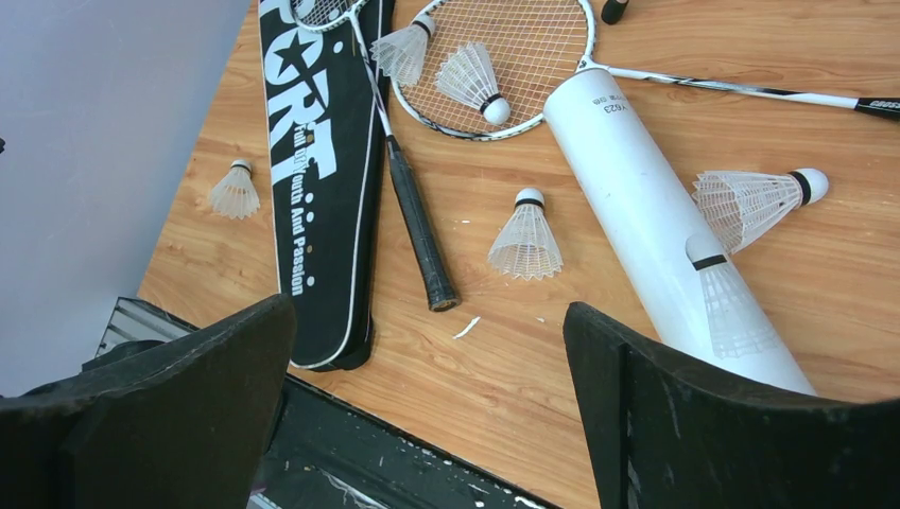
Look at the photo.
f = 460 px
(1) As pictured, are the gripper fingers to the left or the right of the lattice-skirted shuttlecock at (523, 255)?
Solution: left
(2) In reach or out of reach: with a 10cm straight-line reach from the fingertips, is the racket handle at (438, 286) within reach?
Solution: nope
